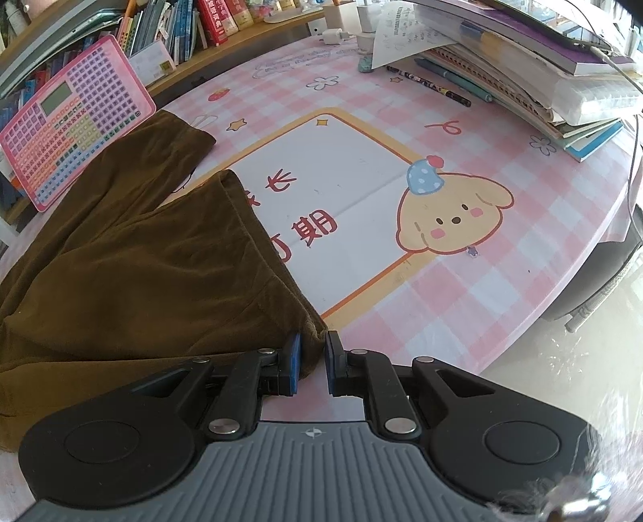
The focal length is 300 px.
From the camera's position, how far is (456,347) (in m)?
0.150

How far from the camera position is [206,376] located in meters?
0.083

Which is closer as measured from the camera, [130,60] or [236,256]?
[236,256]

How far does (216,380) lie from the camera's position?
8.5 centimetres

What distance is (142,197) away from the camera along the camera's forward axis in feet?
0.922

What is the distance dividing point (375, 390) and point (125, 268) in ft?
0.659

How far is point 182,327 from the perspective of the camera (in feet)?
0.568

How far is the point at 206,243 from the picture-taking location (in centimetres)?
19.7

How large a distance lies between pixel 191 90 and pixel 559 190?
0.570 m

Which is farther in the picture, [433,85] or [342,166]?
[433,85]

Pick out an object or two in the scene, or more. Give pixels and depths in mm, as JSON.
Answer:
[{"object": "trousers", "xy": [133, 273], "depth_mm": 192}, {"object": "cartoon puppy", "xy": [454, 213], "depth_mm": 194}]

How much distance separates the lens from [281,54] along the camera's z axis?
445mm

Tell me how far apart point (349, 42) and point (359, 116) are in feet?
0.898

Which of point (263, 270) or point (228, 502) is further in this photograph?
point (263, 270)

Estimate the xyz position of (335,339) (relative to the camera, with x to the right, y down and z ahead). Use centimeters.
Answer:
(1.0, 3.0, 12.6)

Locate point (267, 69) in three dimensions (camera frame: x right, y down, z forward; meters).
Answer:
(-0.073, -0.325, 0.409)

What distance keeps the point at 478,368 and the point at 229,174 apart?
233mm

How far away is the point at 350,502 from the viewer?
0.037 meters
